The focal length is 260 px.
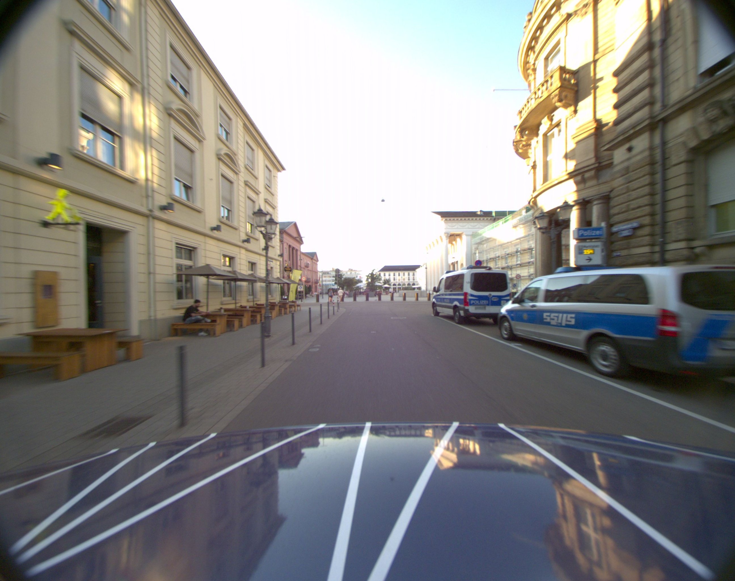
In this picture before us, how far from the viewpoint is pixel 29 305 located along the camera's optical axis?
5334 millimetres

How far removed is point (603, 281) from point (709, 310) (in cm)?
136

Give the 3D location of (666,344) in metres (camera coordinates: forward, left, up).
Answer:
(3.60, -4.15, -0.71)

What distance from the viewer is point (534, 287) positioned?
21.0 feet

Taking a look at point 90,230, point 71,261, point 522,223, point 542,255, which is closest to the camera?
point 71,261

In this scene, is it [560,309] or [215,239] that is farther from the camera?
[215,239]

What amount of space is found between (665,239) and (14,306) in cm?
1781

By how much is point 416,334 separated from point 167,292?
880cm

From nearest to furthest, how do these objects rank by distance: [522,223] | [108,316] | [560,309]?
[560,309], [108,316], [522,223]

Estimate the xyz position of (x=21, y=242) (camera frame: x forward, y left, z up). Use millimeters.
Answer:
(5249, 7069, 1027)

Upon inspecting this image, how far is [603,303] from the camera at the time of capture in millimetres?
4532

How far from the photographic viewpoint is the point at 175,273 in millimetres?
9362

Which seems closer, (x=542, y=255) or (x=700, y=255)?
(x=700, y=255)

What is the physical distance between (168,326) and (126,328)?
1239 millimetres

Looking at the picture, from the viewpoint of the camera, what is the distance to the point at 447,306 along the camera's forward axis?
12.3 meters

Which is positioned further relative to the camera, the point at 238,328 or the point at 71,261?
the point at 238,328

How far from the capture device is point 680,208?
8552 millimetres

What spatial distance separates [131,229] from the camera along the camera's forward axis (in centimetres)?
771

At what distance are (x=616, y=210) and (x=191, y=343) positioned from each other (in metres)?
16.9

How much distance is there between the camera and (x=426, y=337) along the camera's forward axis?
8768mm

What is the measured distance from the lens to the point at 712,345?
3.37 meters

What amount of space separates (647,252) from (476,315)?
640 cm

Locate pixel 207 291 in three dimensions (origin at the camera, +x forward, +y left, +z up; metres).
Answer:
(11.08, 6.91, 0.07)
